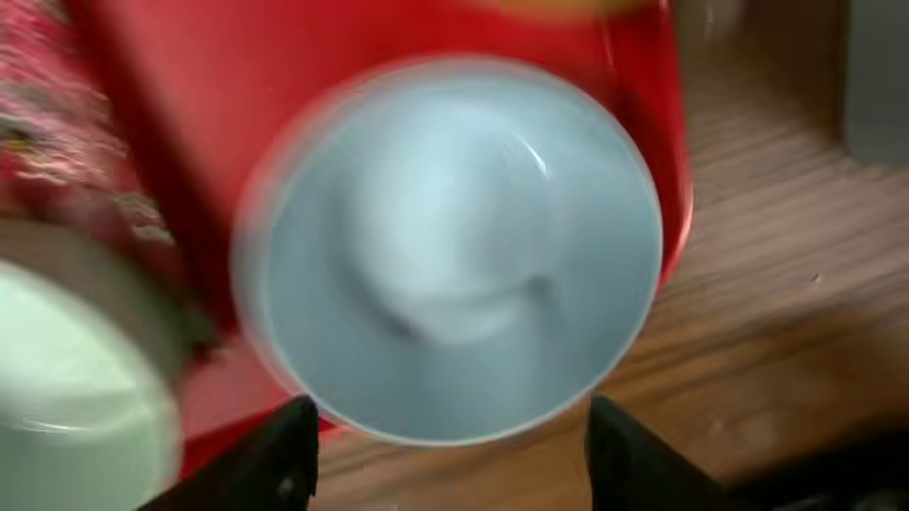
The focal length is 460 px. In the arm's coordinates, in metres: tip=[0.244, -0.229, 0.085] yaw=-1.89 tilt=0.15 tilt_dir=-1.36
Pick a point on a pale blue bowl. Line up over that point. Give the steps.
Pale blue bowl: pixel (448, 247)
Spot straight below the gripper: (422, 258)
Gap right in the image ~ 0.009 m
Gap up in the image ~ 0.004 m
Image right, in the arm's axes = (cos(yaw), sin(yaw)) = (cos(-1.89), sin(-1.89)) = (-0.314, -0.949)
Image up, in the arm's axes = (-sin(yaw), cos(yaw)) = (0.949, -0.314)
Move = gap right * image right + gap up * image up = 0.009 * (-0.314, -0.949) + 0.004 * (0.949, -0.314) = (0.001, -0.010) m
New position = tip + move = (0.244, -0.229) + (0.001, -0.010) = (0.245, -0.239) m
Distance to move = sqrt(0.001**2 + (-0.010)**2) = 0.010 m
Lined up before the move (within 0.02 m)? 0.010 < 0.02, so yes
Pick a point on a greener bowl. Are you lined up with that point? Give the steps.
Greener bowl: pixel (57, 371)
Spot straight below the gripper: (422, 258)
Gap right in the image ~ -0.139 m
Gap up in the image ~ -0.039 m
Image right, in the arm's axes = (cos(yaw), sin(yaw)) = (cos(-1.89), sin(-1.89)) = (-0.314, -0.949)
Image up, in the arm's axes = (-sin(yaw), cos(yaw)) = (0.949, -0.314)
Move = gap right * image right + gap up * image up = -0.139 * (-0.314, -0.949) + (-0.039) * (0.949, -0.314) = (0.007, 0.144) m
New position = tip + move = (0.244, -0.229) + (0.007, 0.144) = (0.251, -0.085) m
Distance to move = sqrt(0.007**2 + 0.144**2) = 0.144 m
Lined up (within 0.02 m)? 0.144 >= 0.02, so no
